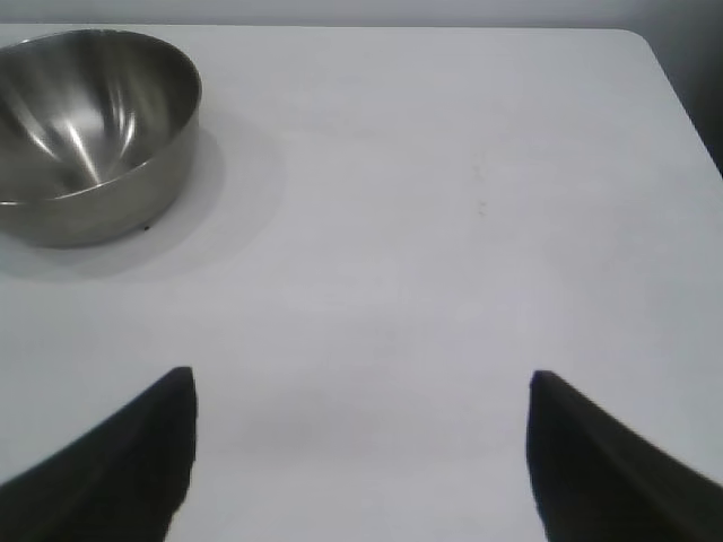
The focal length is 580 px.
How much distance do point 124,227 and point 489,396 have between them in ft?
0.93

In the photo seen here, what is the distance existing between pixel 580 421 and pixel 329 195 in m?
0.40

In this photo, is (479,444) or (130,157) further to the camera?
(130,157)

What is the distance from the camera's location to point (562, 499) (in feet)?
0.34

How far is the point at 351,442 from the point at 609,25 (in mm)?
606

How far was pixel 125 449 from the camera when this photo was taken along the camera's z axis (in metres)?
0.09

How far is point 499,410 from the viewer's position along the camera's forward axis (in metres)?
0.35

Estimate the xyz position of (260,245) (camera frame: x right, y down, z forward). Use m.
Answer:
(-0.081, -0.010, 0.445)

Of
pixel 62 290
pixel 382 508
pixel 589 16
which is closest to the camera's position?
pixel 382 508

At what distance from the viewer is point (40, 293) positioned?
0.42m

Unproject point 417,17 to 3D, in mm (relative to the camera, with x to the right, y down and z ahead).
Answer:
(63, -294, 710)

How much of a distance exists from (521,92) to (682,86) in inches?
10.97

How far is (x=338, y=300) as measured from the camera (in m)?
0.41

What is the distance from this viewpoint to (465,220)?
18.16 inches

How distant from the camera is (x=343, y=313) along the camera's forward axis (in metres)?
0.40

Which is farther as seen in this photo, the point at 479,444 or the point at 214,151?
the point at 214,151

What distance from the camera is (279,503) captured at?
0.32 metres

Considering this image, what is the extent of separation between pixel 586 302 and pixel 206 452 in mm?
269

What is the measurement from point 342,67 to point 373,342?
34.9 centimetres

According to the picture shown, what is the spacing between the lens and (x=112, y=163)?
50.5 cm

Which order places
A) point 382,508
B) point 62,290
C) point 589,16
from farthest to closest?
point 589,16 → point 62,290 → point 382,508

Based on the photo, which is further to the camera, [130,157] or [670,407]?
[130,157]

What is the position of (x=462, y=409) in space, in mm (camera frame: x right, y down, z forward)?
(59, 92, 353)
